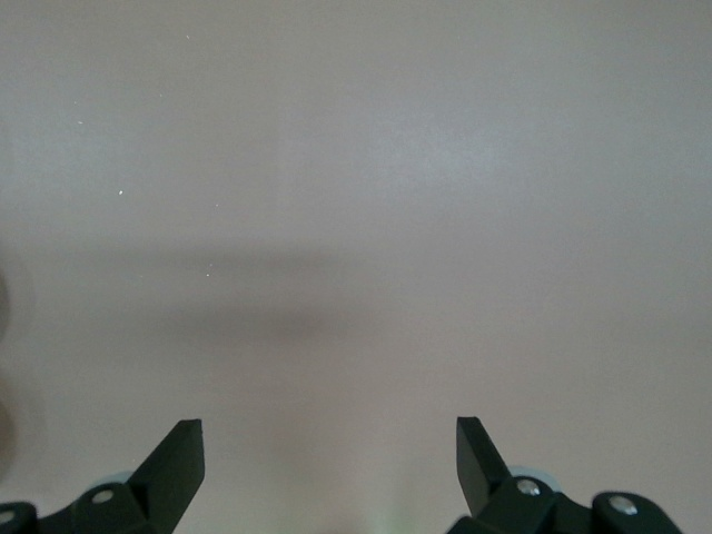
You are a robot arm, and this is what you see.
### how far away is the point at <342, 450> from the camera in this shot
Around 0.645 m

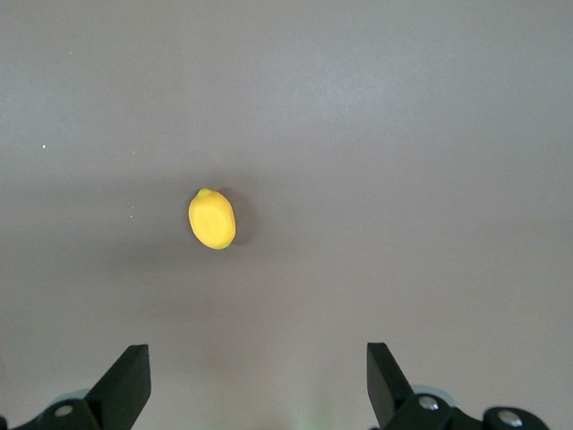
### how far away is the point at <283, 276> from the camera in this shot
Around 0.593 m

